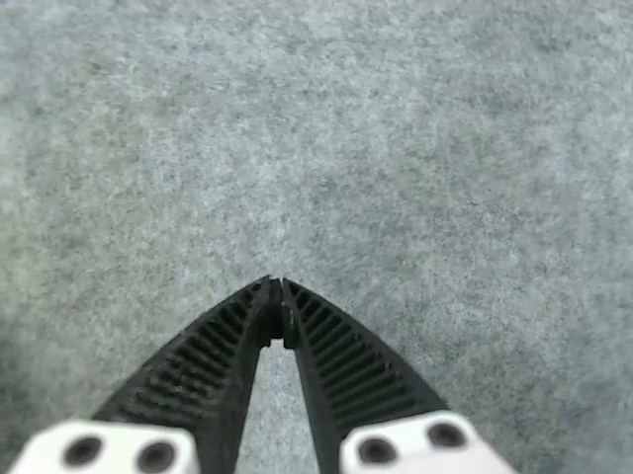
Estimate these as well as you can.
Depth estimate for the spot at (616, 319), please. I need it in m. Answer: 0.159 m
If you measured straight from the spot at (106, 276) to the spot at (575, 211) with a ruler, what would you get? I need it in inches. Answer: 6.5 in
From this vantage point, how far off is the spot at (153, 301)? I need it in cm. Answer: 15.4 cm
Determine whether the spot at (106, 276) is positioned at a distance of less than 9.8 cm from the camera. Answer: no
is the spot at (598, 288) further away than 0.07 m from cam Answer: yes
